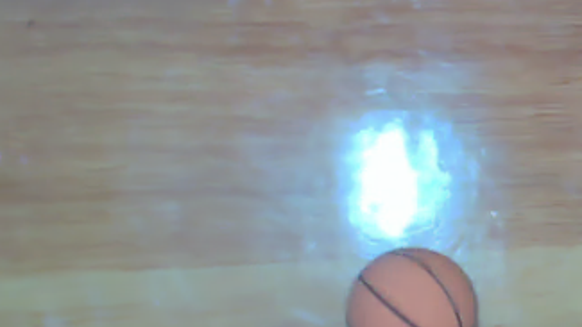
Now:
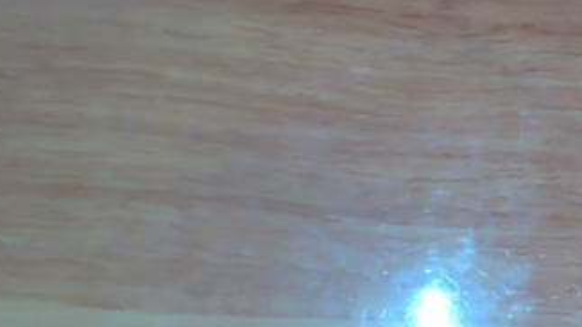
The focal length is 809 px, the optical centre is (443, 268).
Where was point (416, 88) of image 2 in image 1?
[320, 103]
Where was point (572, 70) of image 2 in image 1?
[422, 81]
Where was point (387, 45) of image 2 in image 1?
[297, 74]
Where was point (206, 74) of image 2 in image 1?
[179, 106]
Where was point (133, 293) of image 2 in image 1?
[158, 258]
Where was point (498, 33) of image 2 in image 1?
[371, 58]
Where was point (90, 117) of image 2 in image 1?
[107, 143]
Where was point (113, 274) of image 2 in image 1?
[143, 246]
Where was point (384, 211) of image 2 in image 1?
[308, 189]
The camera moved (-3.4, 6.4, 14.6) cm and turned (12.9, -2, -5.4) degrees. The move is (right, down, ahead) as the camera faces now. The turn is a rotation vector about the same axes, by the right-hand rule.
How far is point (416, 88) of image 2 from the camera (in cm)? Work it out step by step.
Match in image 1: (320, 103)
Lens distortion: small
Without the rotation = (320, 103) rotated by (-12.9, 2, 5.4) degrees = (358, 278)
Disparity in y = 278 - 88 = 190 px
Pixels from centre = 278 - 268 = 10 px
Depth = (focal length · move down - pixels from centre · move ahead) / disparity = (809 · 6.4 - 10 · 14.6) / 190 = (5177.6 - 146) / 190 = 5031.6 / 190 = 26.5 cm
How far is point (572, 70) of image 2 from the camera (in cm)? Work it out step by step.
Match in image 1: (422, 81)
Lens distortion: small
Without the rotation = (422, 81) rotated by (-12.9, 2, 5.4) degrees = (459, 266)
Disparity in y = 266 - 70 = 196 px
Pixels from centre = 266 - 268 = -2 px
Depth = (focal length · move down - pixels from centre · move ahead) / disparity = (809 · 6.4 - (-2) · 14.6) / 196 = (5177.6 - (-29.2)) / 196 = 5206.8 / 196 = 26.6 cm
